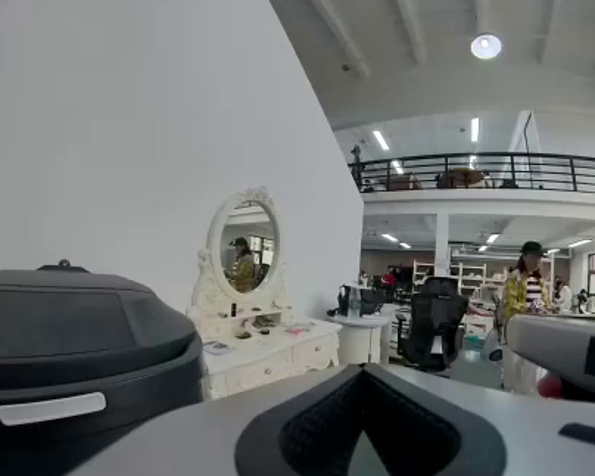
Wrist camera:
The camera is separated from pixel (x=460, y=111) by 3.59 m.
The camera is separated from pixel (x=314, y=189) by 1.89 m.
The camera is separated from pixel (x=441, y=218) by 3.50 m.
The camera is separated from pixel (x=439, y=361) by 1.40 m.
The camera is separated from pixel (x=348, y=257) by 2.42 m.
